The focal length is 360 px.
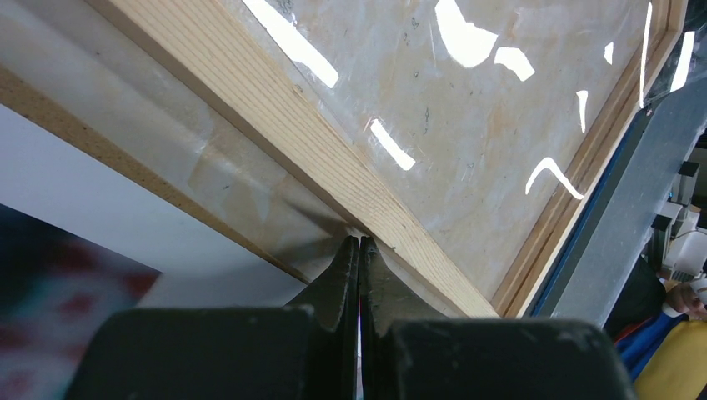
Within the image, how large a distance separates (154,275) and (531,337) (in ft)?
0.32

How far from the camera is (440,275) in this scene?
18.9cm

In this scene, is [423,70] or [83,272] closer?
[83,272]

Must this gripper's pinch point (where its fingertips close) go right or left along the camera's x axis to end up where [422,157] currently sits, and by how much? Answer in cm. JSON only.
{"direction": "right", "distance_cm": 2.9}

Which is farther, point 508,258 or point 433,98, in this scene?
point 508,258

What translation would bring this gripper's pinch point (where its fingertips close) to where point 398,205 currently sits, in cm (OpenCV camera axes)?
(1.7, -1.7, 0.4)

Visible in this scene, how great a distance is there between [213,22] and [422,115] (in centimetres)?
9.5

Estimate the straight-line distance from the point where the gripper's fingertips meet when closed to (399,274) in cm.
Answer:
3.8

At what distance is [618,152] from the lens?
381 mm

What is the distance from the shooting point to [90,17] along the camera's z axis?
0.07 m

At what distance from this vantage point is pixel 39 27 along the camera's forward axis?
2.80 inches

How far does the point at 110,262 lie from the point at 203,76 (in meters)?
0.05

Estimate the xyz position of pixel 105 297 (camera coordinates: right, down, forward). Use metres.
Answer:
(-0.065, 0.025, 0.091)

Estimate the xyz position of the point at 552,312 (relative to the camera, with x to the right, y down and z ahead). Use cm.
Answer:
(21.9, 12.9, 40.6)

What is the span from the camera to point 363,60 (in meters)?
0.13

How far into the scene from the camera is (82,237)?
8.4 centimetres

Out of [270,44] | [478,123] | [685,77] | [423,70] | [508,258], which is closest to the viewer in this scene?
[270,44]

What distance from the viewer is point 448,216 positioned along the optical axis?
0.655 ft

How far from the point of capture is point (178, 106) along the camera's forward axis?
9.1cm

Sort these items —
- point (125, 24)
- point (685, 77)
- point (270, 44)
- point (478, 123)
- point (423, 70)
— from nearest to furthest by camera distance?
point (125, 24)
point (270, 44)
point (423, 70)
point (478, 123)
point (685, 77)

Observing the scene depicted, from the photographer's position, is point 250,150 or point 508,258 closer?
point 250,150

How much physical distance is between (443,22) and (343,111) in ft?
0.20

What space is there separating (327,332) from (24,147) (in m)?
0.08

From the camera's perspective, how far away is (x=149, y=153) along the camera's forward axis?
0.09 metres

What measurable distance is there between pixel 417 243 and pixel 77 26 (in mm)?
138

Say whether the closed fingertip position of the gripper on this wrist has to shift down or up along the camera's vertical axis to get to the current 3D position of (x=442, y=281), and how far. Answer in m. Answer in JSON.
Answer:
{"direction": "down", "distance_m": 0.024}

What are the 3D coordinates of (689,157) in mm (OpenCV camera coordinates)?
(697, -91, 752)
